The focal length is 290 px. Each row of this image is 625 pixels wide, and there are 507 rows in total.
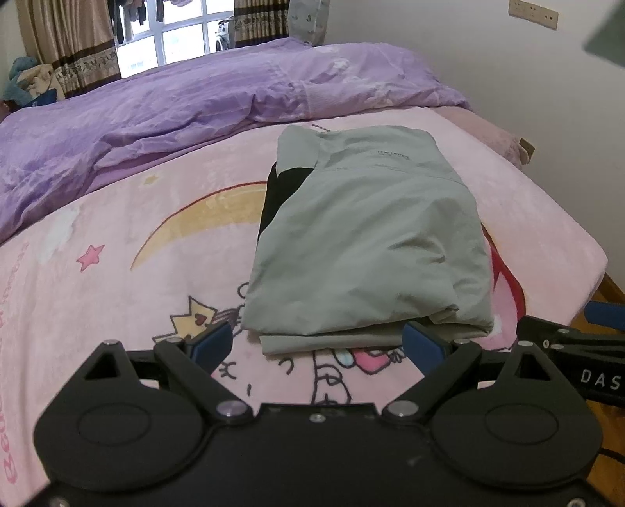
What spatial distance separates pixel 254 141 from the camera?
526 mm

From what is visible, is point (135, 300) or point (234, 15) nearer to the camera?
point (135, 300)

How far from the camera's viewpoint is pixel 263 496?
3.6 cm

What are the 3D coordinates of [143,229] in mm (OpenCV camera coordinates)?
(-254, -35, 363)

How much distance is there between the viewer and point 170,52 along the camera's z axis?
2673mm

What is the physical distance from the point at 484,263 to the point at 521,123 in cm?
115.4

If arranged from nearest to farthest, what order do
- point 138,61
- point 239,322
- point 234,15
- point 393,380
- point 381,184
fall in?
point 393,380 → point 239,322 → point 381,184 → point 234,15 → point 138,61

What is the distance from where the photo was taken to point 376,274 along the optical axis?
0.822 feet

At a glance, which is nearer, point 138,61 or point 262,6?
point 262,6

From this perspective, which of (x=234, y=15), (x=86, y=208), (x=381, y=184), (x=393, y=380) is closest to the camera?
(x=393, y=380)

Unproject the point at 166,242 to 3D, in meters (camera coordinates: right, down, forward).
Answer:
(-0.201, -0.014, 0.345)

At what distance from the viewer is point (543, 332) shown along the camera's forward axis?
12.9 centimetres

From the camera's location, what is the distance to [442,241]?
0.29m

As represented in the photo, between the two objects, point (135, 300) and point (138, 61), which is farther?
point (138, 61)

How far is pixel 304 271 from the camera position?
0.28 meters

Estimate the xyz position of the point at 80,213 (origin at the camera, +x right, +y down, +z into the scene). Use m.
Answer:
(-0.437, -0.074, 0.394)

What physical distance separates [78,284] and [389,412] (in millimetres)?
418

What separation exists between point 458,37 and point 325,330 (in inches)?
61.47

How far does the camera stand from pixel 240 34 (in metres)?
1.89

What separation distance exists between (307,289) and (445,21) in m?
1.61

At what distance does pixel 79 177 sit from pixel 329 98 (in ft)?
1.91

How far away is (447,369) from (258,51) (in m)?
1.83

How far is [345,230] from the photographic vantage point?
301 mm
